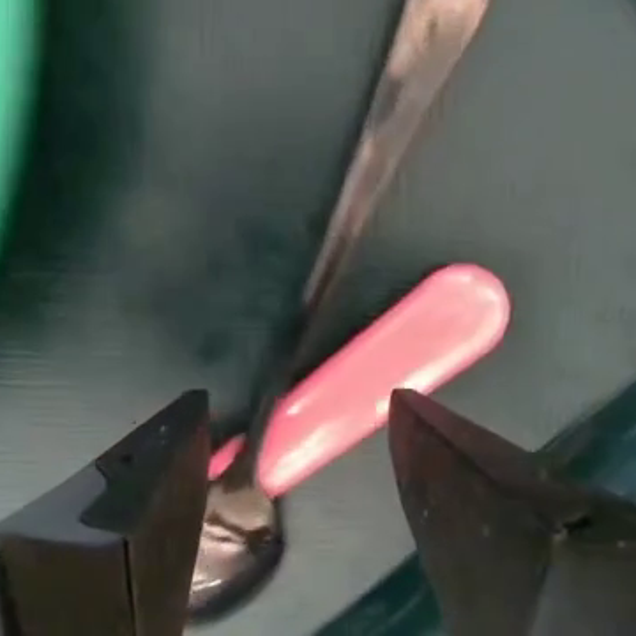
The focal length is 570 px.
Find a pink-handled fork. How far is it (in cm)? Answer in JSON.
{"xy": [382, 371], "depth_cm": 12.2}
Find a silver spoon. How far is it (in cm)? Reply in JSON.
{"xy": [382, 124], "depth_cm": 11.8}
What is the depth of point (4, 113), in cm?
11.6
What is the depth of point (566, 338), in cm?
12.5
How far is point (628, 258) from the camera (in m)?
0.12
